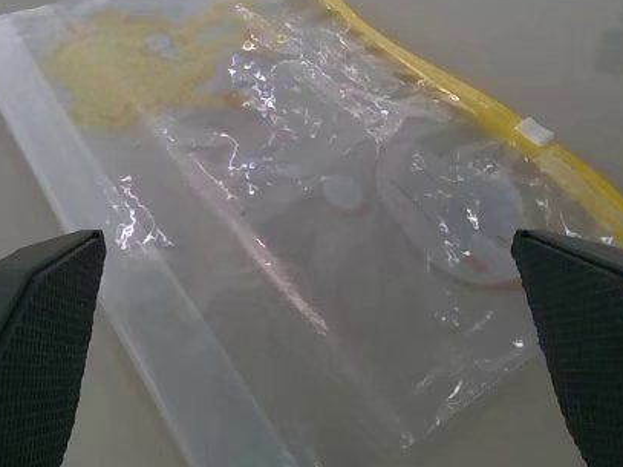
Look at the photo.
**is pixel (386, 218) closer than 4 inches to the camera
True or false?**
false

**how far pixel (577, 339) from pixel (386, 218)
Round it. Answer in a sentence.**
The distance is about 4 inches.

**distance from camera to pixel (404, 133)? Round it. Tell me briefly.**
Estimated at 8 inches.

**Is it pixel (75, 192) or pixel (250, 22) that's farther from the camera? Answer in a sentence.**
Pixel (250, 22) sits farther back.

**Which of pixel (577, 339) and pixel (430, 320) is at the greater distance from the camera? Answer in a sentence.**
It's pixel (430, 320).

